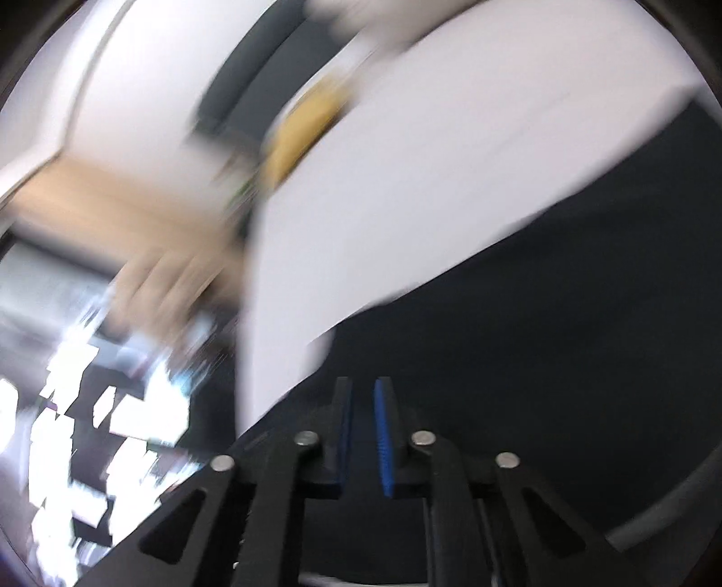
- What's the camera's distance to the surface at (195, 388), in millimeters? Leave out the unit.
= 1426
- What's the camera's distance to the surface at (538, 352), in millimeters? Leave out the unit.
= 147
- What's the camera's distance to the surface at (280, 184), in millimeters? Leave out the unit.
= 916
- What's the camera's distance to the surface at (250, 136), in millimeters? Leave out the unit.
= 1469
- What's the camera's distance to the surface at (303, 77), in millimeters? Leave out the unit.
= 1250
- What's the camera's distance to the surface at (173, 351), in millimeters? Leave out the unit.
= 1128
